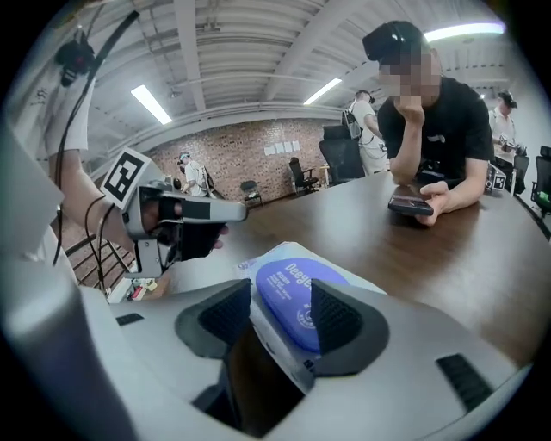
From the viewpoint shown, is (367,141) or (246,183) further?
(246,183)

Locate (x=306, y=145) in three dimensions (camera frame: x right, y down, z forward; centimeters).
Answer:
(97.5, -231.4, 380.9)

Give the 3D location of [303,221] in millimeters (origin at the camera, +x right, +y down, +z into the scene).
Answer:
(68, 12, 324)

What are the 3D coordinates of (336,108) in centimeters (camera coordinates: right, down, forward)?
(193.8, -351.8, 328.0)

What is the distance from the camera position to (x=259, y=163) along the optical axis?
3.44 meters

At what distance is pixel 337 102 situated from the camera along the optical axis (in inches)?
129.14

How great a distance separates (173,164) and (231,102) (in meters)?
2.19

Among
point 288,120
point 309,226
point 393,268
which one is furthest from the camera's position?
point 288,120

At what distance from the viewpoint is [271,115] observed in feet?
10.13

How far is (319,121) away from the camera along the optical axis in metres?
3.76

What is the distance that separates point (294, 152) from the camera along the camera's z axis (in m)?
3.72

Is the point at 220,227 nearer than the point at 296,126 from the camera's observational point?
Yes

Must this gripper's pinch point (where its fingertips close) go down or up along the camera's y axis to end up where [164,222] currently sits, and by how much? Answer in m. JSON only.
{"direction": "up", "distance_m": 0.046}

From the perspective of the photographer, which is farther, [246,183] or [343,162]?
[246,183]

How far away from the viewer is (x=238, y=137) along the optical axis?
3.04m

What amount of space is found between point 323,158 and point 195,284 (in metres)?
4.84

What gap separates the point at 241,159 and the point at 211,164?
0.80 m

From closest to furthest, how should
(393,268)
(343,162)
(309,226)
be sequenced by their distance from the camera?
(393,268), (309,226), (343,162)

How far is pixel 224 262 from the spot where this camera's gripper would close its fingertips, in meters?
0.17

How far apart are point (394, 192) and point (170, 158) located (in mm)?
3955

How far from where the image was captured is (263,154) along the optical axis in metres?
3.41

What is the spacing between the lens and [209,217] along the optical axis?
0.15 meters

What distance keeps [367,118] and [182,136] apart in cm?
373.6

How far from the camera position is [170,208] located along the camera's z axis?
134mm

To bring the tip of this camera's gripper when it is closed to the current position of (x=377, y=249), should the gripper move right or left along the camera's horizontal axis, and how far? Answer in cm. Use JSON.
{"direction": "right", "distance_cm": 16.3}

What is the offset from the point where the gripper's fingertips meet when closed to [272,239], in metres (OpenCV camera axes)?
(-0.002, -0.003, 0.175)

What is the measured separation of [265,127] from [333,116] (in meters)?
2.64
